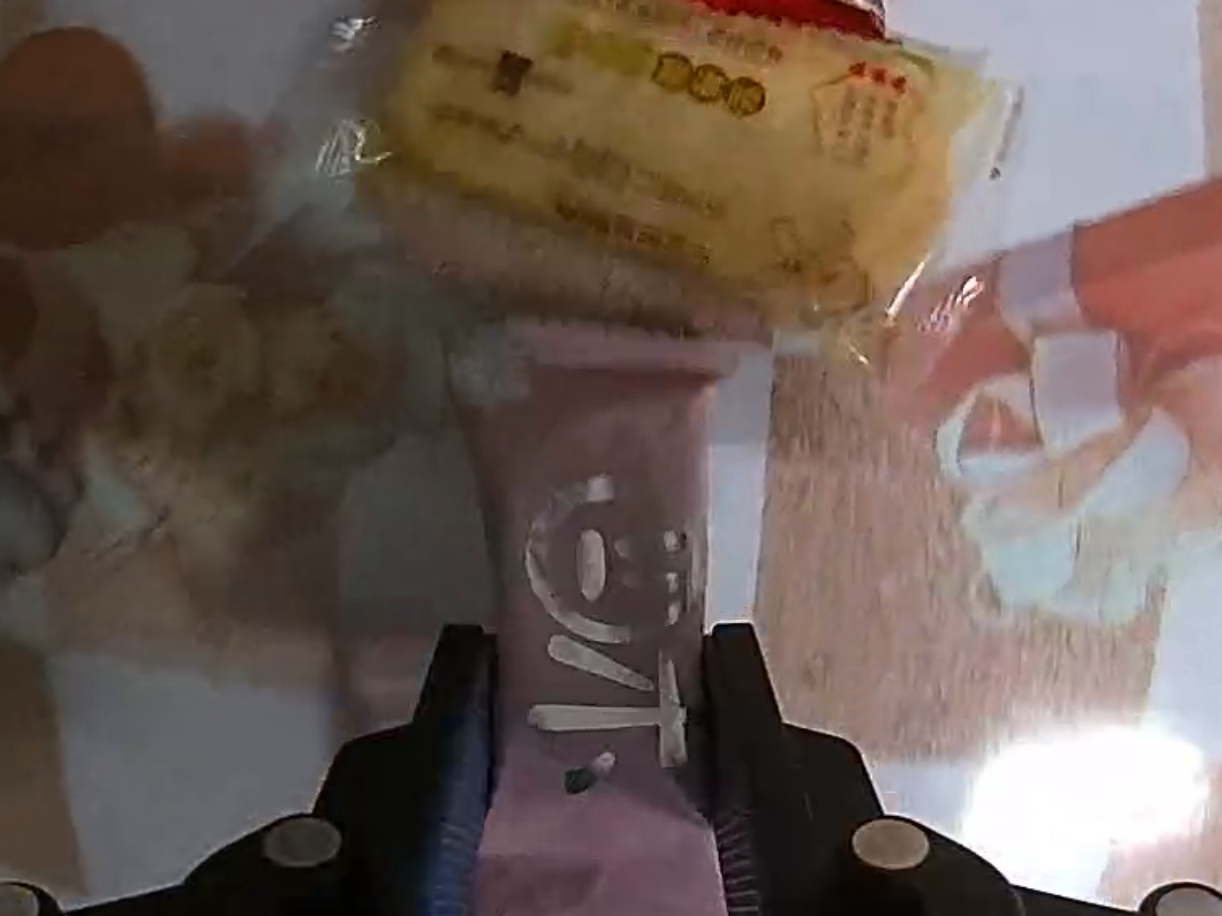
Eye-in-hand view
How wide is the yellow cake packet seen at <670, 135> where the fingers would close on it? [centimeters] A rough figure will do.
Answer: roughly 4 cm
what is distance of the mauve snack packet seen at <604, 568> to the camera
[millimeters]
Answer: roughly 123 mm
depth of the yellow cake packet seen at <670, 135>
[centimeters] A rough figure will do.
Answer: roughly 13 cm
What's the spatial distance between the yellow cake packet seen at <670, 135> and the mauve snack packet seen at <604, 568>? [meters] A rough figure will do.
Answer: roughly 0.06 m
